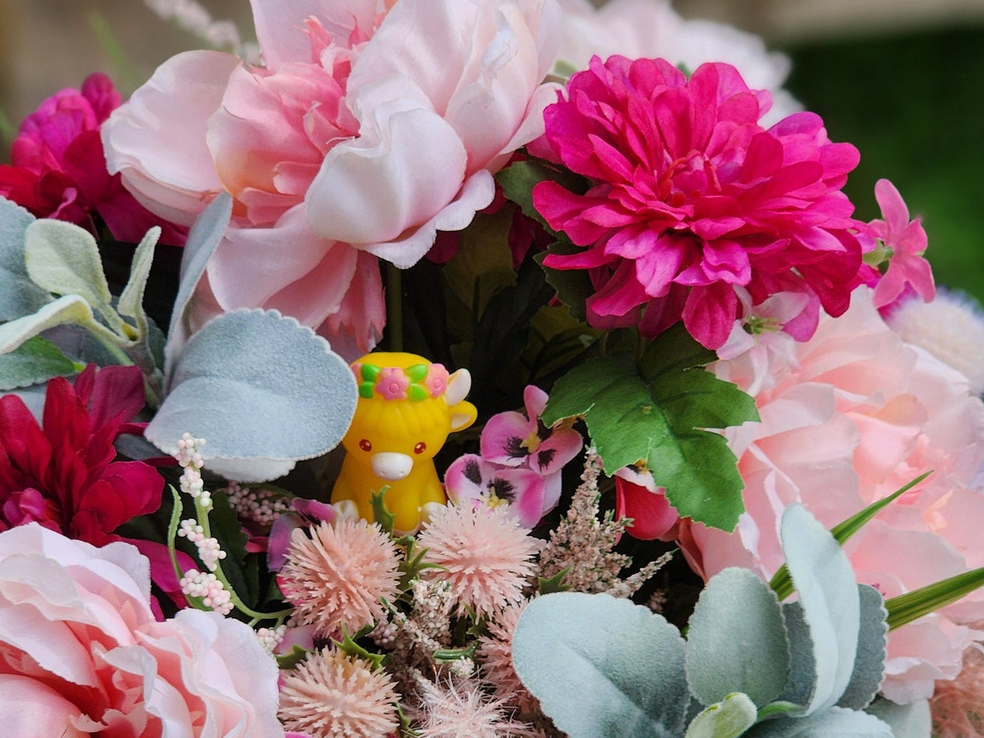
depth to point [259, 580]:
60.9 centimetres
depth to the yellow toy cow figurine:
57.4 centimetres
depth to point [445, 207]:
58.5 centimetres
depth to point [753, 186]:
56.3 centimetres
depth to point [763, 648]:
55.5 centimetres
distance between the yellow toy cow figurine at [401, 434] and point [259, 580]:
6.6 centimetres
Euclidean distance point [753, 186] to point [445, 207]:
8.3 centimetres
